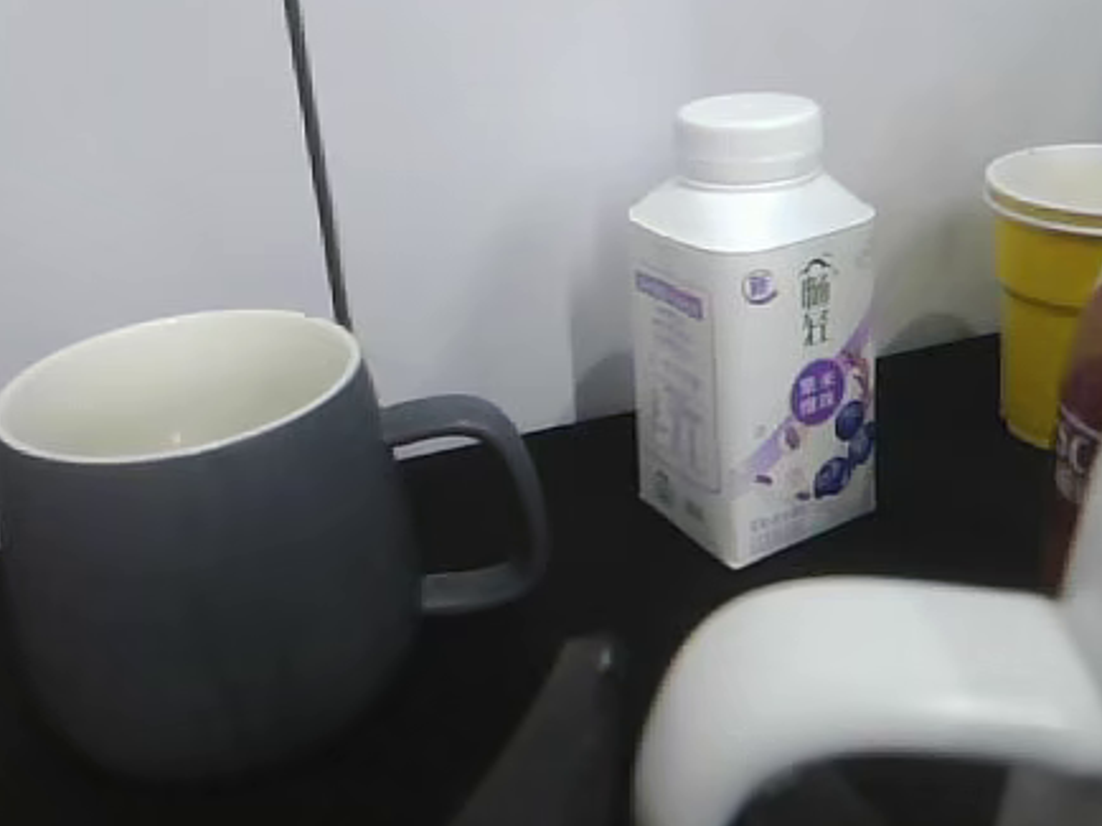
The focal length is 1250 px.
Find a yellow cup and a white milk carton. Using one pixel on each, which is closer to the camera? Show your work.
Yellow cup: at (1062, 199), depth ≈ 39.6 cm
White milk carton: at (750, 288), depth ≈ 32.1 cm
Comparison: 32.1 < 39.6
Closer to the camera: white milk carton
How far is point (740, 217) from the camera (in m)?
0.323
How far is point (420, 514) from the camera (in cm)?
38.3
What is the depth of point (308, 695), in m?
0.278
